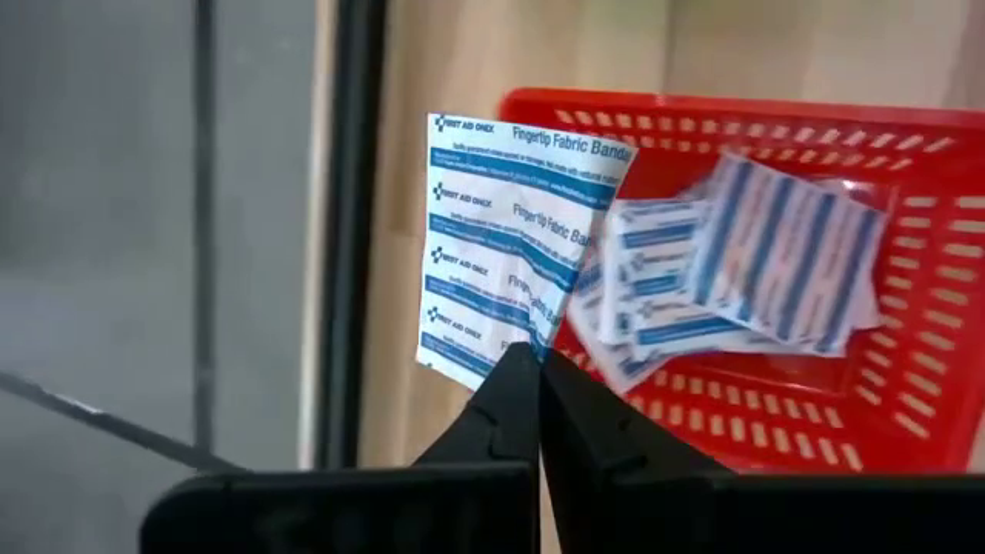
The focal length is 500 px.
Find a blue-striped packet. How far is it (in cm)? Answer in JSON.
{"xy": [781, 270], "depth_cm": 17.1}
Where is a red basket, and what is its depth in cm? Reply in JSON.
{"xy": [878, 410], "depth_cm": 17.2}
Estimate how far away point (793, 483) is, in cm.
3.5
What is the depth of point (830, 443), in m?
0.168
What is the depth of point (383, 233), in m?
0.258
